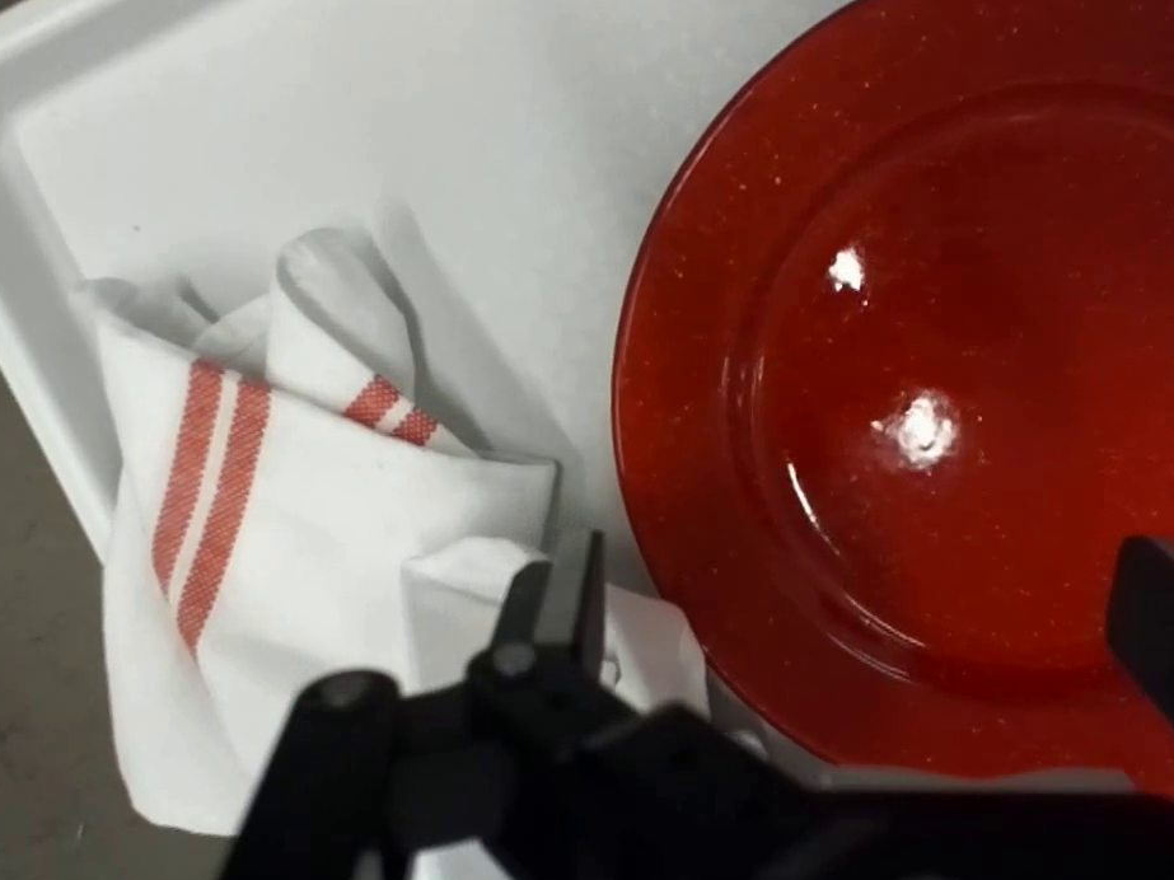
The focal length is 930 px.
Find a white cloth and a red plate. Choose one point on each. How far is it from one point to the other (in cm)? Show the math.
White cloth: at (323, 536), depth ≈ 28.7 cm
Red plate: at (1058, 300), depth ≈ 27.9 cm
Difference across the image ≈ 23.4 cm
Depth difference = 28.7 - 27.9 = 0.8 cm
Total distance = √(difference across the image² + depth difference²) = √(23.4² + 0.8²) = 23.4 cm
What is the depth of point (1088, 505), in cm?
29.0
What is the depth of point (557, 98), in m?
0.29
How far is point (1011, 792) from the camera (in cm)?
9.7
